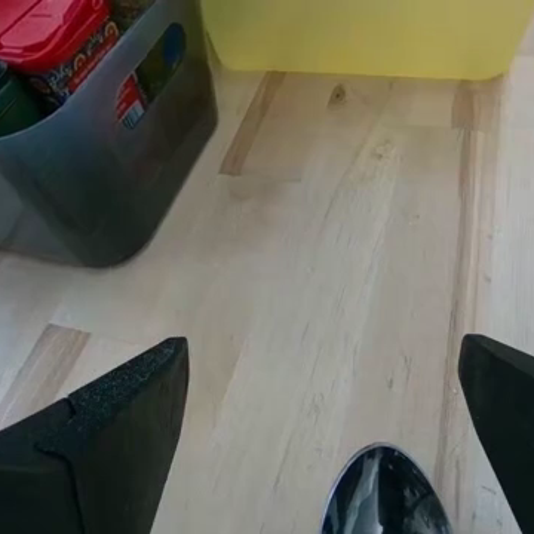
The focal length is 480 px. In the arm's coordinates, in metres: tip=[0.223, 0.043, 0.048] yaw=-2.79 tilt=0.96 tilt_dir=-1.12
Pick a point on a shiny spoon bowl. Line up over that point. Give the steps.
Shiny spoon bowl: at (386, 491)
Spot straight below the gripper: (340, 435)
Gap right in the picture ≈ 0.012 m
Gap up in the picture ≈ -0.022 m
Picture right, in the arm's axes = (cos(yaw), sin(yaw)) = (cos(-2.79), sin(-2.79)) = (-0.939, -0.344)
Picture up, in the arm's axes = (-sin(yaw), cos(yaw)) = (0.344, -0.939)
Move = gap right * picture right + gap up * picture up = 0.012 * (-0.939, -0.344) + (-0.022) * (0.344, -0.939) = (-0.019, 0.017) m
Target = tip + move = (0.223, 0.043) + (-0.019, 0.017) = (0.204, 0.060) m
Length of the move = sqrt((-0.019)^2 + 0.017^2) = 0.025 m
Lined up before moving (within 0.02 m)? 0.025 >= 0.02, so no
